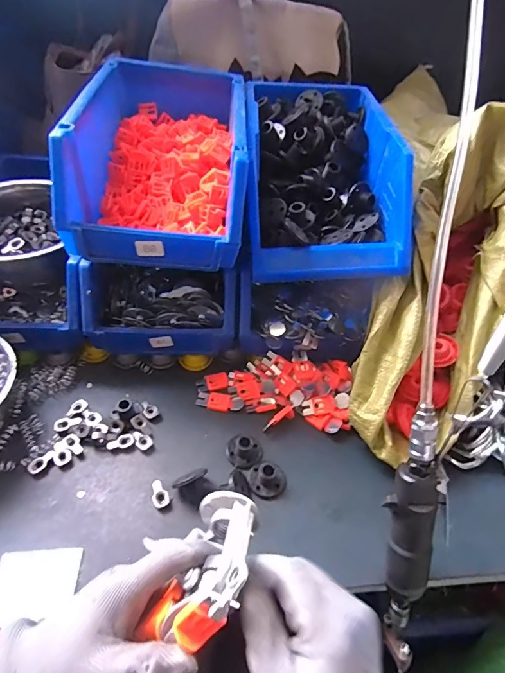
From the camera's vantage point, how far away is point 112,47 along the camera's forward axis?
0.68m

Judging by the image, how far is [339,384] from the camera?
0.54 meters

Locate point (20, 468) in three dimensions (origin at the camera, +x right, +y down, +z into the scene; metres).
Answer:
(-0.265, 0.151, 0.449)

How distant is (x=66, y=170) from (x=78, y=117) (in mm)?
73

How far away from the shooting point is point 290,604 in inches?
9.43

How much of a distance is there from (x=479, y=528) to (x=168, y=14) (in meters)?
0.84

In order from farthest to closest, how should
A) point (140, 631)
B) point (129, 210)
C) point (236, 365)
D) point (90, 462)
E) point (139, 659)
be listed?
point (236, 365)
point (129, 210)
point (90, 462)
point (140, 631)
point (139, 659)

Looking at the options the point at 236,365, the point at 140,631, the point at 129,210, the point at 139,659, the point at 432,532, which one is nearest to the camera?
the point at 139,659

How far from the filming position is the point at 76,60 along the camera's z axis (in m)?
0.65

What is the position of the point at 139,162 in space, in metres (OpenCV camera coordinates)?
(-0.161, -0.248, 0.560)

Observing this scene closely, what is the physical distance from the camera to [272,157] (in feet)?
1.82

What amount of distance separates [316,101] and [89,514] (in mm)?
643

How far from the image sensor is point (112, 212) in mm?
506

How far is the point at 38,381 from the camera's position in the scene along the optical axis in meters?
0.53

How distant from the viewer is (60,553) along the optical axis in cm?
39.6

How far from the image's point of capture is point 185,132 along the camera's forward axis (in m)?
0.58

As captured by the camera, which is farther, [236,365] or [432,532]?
[236,365]

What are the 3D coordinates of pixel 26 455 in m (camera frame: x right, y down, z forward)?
(-0.263, 0.139, 0.457)

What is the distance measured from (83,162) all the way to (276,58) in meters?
0.41

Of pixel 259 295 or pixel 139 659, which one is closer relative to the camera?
pixel 139 659

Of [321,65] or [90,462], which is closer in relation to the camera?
[90,462]

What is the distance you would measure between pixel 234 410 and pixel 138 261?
0.23 metres

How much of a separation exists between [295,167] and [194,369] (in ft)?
1.07
